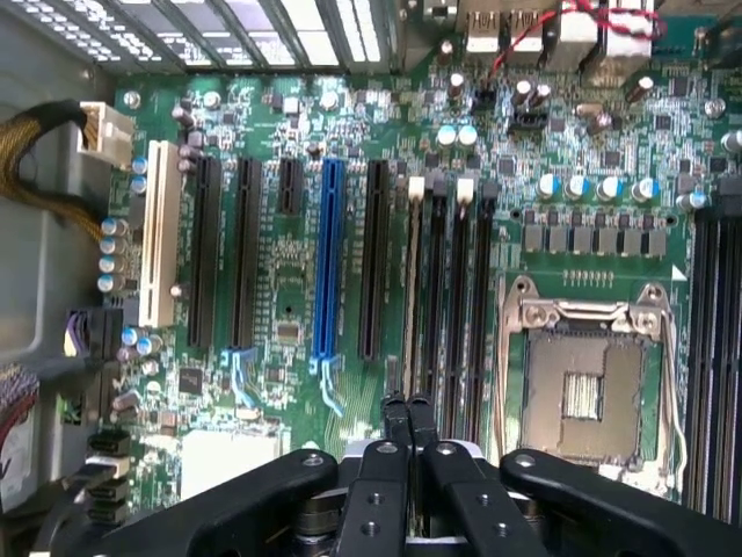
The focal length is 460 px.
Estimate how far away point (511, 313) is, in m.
0.203
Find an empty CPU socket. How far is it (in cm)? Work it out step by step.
Location: (586, 390)
Opposite edges: (524, 394), (639, 400)
Apparent size = √((639 - 524)² + (400 - 394)²) = 115 px
Physical size ≈ 4.9 cm
Depth = focal length × physical size / apparent size = 460 × 4.9 / 115 = 19.6 cm
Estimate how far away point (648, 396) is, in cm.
19.7
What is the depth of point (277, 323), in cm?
21.7
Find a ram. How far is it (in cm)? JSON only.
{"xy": [414, 279], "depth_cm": 20.7}
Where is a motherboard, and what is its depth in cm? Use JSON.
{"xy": [290, 290], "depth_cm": 21.6}
